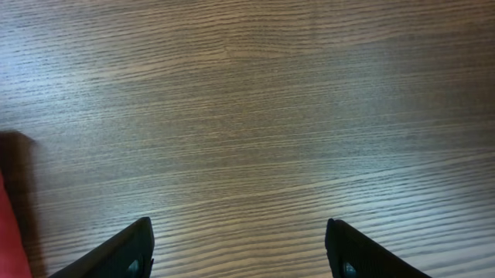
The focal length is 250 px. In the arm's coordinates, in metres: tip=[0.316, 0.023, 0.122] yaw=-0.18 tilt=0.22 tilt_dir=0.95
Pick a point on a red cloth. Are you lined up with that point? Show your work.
Red cloth: at (14, 266)
Spot straight below the gripper: (231, 143)
Offset right in the picture ≈ -0.191 m
Offset up in the picture ≈ -0.104 m
Picture right, in the arm's axes = (cos(yaw), sin(yaw)) = (cos(-0.18), sin(-0.18)) = (0.984, -0.179)
Picture up, in the arm's axes = (-sin(yaw), cos(yaw)) = (0.179, 0.984)
Move = offset right · picture right + offset up · picture up = -0.191 · (0.984, -0.179) + (-0.104) · (0.179, 0.984) = (-0.207, -0.068) m
New position = tip + move = (0.316, 0.023) + (-0.207, -0.068) = (0.109, -0.045) m
Distance to move = √((-0.207)² + (-0.068)²) = 0.218 m
Lined up (within 0.02 m)? 0.218 ≥ 0.02, so no
